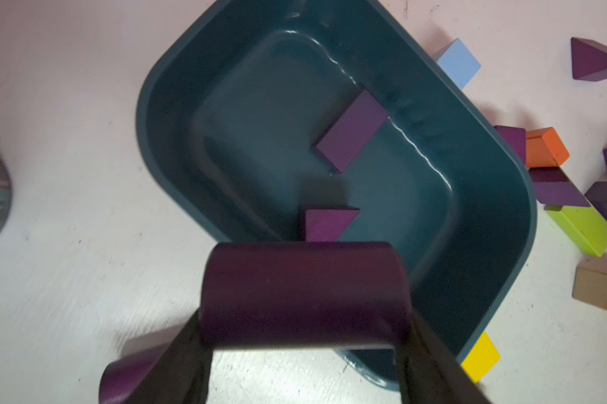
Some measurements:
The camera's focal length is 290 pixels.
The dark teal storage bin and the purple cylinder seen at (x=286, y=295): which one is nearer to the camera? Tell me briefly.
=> The purple cylinder, it seems.
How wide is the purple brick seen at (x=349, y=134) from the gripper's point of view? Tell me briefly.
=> 29 millimetres or so.
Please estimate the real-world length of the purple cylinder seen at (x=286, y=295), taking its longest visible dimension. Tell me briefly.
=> Maybe 61 millimetres.
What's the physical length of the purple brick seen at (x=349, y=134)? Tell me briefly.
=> 61 millimetres.
